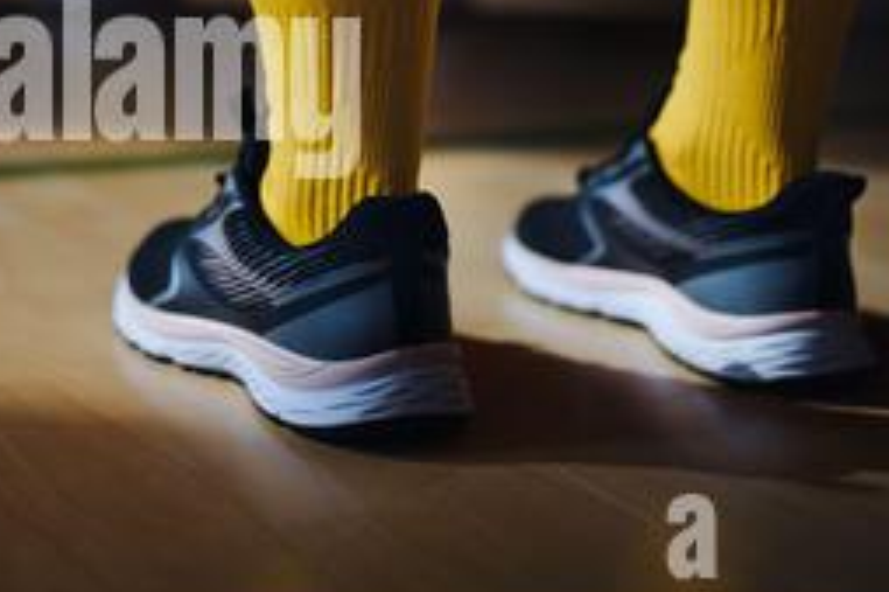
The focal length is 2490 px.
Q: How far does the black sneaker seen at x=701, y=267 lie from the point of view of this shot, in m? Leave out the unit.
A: 1.80
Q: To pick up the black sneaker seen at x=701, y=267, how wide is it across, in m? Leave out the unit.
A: 0.11
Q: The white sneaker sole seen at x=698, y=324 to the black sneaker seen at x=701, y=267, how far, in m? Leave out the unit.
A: 0.04
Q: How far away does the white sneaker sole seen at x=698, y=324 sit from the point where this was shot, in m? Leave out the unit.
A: 1.80
